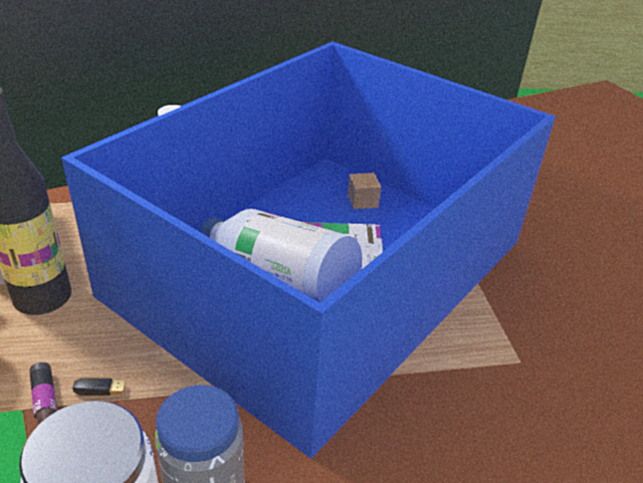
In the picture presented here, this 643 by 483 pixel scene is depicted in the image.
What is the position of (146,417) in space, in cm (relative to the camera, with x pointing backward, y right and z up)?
(-56.3, -15.4, -15.6)

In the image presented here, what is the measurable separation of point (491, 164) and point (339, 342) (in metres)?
0.239

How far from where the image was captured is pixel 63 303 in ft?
2.178

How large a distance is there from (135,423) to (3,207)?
0.919 feet

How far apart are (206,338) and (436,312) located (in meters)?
0.234

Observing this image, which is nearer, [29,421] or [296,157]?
[29,421]

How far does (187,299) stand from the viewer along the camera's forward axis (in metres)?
0.547

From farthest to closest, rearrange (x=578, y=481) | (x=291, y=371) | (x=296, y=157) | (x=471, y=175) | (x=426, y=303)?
(x=296, y=157) > (x=471, y=175) > (x=426, y=303) > (x=578, y=481) > (x=291, y=371)

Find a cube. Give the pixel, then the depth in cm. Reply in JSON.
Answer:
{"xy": [363, 190], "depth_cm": 81.1}

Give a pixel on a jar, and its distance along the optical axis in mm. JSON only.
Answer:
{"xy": [201, 456], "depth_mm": 425}

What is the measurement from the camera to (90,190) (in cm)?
56.9

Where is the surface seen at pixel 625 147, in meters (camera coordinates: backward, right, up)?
(-1.004, 0.468, 0.144)

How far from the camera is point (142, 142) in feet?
2.083

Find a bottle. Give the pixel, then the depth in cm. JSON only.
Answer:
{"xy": [290, 250], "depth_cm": 57.0}

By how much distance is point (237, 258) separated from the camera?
47.6 centimetres

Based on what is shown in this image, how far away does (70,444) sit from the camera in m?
0.385

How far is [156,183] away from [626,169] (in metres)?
0.680

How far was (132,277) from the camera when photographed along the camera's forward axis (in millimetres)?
595

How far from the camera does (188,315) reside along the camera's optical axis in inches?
22.01
